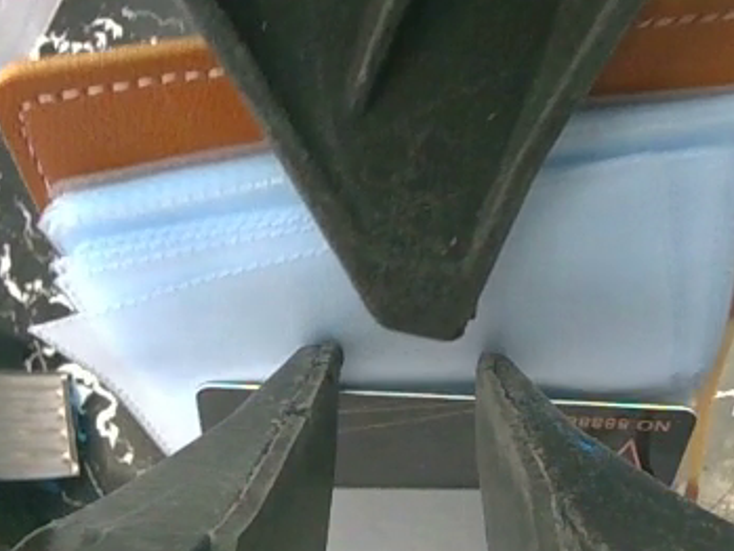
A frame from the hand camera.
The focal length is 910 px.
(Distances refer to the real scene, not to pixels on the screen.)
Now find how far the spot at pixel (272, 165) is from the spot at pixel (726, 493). Approximately 11.7 in
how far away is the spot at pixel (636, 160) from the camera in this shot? Approximately 4.7 in
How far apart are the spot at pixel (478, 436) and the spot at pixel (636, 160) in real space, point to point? Approximately 2.0 in
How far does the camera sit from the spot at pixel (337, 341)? Approximately 5.4 in
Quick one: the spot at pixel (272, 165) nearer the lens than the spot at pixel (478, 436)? Yes
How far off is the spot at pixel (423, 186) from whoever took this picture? Approximately 4.4 in
